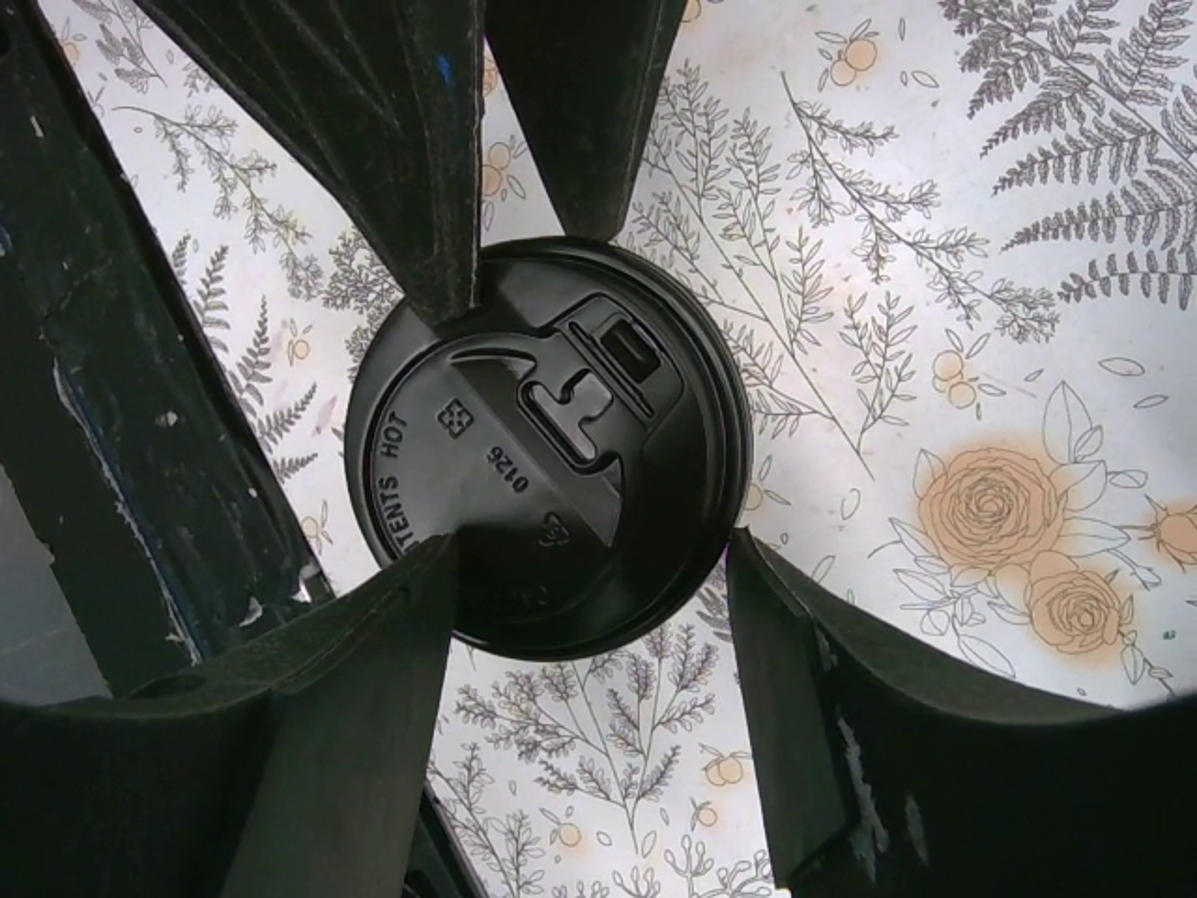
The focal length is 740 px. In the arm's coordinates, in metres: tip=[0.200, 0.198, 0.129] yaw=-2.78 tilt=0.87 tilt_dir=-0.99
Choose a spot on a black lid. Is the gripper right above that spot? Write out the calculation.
Black lid: pixel (563, 429)
Going straight down, the gripper lands at: (592, 551)
Offset right in the image ~ -0.005 m
Offset up in the image ~ 0.024 m
Image right, in the arm's axes = (cos(yaw), sin(yaw)) = (cos(-2.78), sin(-2.78)) = (-0.935, -0.354)
Image up, in the arm's axes = (-sin(yaw), cos(yaw)) = (0.354, -0.935)
Move = offset right * image right + offset up * image up = -0.005 * (-0.935, -0.354) + 0.024 * (0.354, -0.935) = (0.013, -0.021) m
Target = tip + move = (0.200, 0.198) + (0.013, -0.021) = (0.213, 0.177) m
Length of the move = sqrt(0.013**2 + (-0.021)**2) = 0.025 m
Lined up (within 0.02 m)? 0.025 >= 0.02, so no
